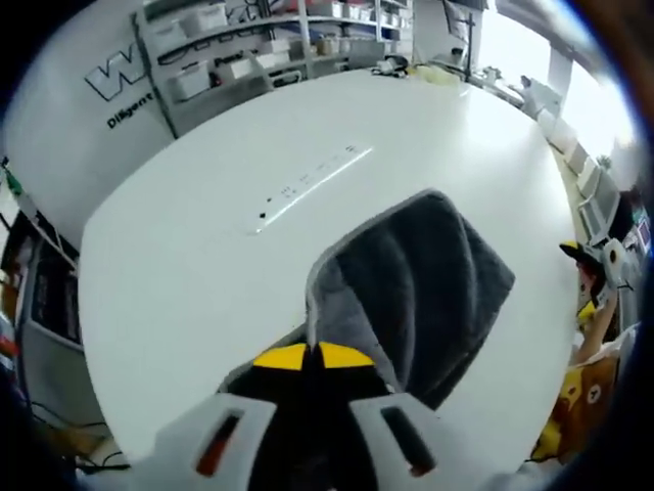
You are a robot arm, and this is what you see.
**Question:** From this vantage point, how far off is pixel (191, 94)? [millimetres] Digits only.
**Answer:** 1292

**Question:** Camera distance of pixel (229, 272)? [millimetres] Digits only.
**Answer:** 270

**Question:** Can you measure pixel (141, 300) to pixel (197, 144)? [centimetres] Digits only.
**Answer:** 48.0

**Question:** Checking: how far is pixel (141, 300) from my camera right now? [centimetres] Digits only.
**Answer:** 25.0

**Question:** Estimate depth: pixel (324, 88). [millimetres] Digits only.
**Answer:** 709

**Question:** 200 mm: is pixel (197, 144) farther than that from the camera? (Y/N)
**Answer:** Y

